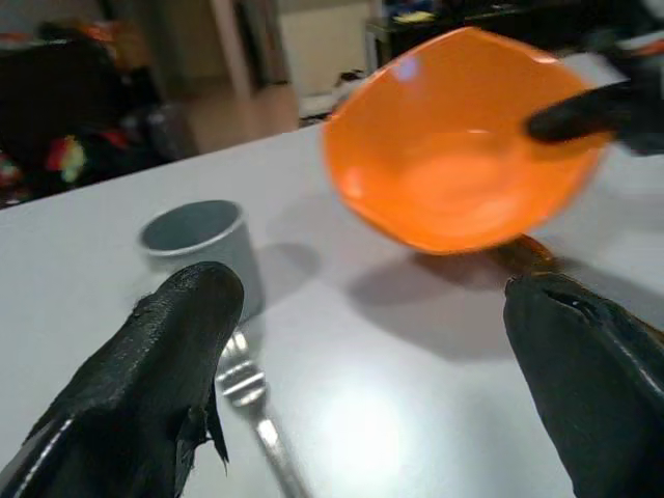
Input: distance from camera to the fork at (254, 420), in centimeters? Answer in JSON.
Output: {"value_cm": 25.5}
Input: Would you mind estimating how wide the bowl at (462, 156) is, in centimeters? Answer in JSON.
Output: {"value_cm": 18.2}
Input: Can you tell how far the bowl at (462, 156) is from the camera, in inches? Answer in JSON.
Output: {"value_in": 13.8}
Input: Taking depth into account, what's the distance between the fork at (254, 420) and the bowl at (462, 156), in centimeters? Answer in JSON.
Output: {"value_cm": 25.7}
